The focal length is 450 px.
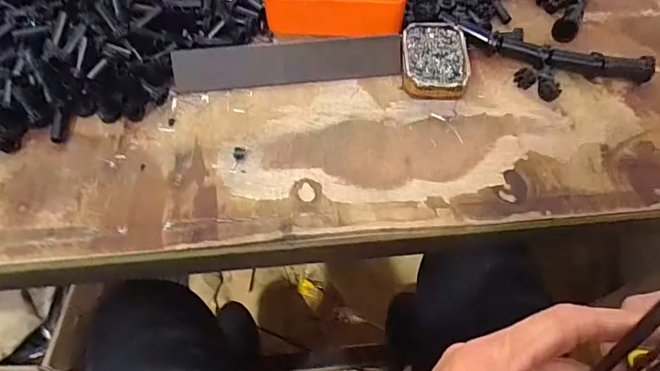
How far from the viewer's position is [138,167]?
1.241ft

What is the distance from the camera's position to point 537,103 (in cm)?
42.1

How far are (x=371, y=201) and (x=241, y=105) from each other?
0.156m

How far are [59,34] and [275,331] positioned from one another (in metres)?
0.794

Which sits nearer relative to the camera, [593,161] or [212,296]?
[593,161]

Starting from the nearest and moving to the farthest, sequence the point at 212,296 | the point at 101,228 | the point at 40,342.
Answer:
the point at 101,228 → the point at 40,342 → the point at 212,296

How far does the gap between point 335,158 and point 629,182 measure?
247mm

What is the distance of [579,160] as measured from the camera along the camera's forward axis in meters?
0.386

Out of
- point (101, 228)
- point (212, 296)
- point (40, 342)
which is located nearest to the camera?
point (101, 228)

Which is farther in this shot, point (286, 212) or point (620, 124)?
point (620, 124)

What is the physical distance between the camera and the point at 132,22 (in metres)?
0.434

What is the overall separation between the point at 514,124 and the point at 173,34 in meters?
0.341

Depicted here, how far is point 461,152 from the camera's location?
1.291ft

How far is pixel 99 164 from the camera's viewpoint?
378 mm

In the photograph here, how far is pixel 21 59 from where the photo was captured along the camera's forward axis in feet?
1.309

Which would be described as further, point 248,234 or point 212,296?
point 212,296

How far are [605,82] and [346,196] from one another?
286 millimetres

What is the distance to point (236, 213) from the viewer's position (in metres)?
0.356

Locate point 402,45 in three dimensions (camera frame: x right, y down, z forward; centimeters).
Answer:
(7.1, -13.6, 43.4)

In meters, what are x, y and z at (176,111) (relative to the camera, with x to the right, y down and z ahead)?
(-0.141, -0.069, 0.412)

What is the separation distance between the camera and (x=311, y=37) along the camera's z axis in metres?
0.478

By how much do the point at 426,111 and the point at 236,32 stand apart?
20.6 cm

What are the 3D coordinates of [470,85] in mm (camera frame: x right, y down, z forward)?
(137, -97, 435)
